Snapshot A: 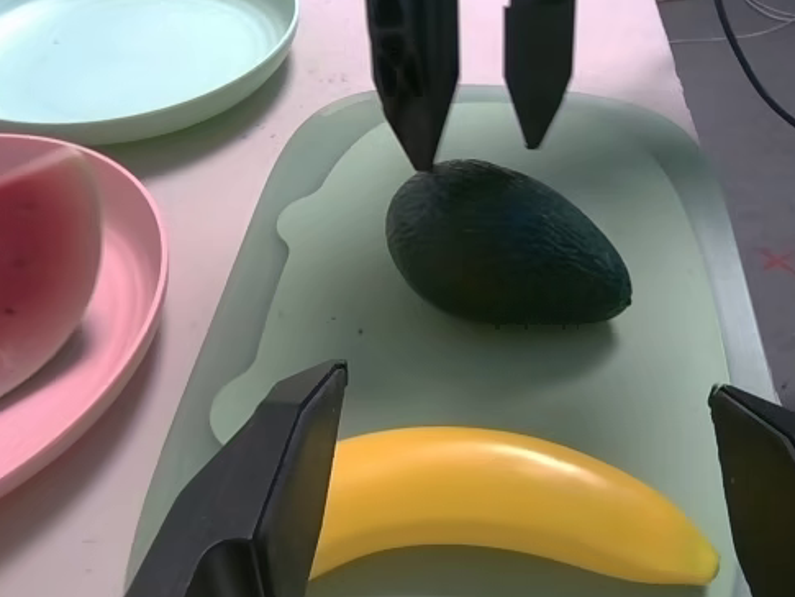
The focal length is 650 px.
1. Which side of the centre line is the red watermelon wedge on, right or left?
left
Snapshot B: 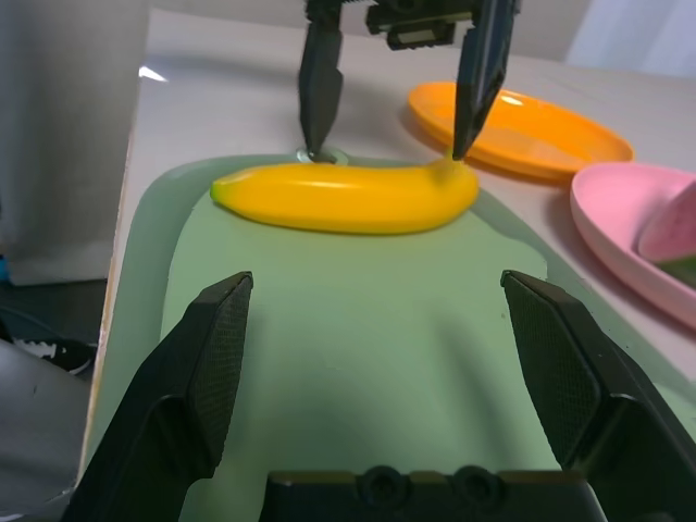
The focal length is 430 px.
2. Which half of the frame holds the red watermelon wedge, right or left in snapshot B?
right
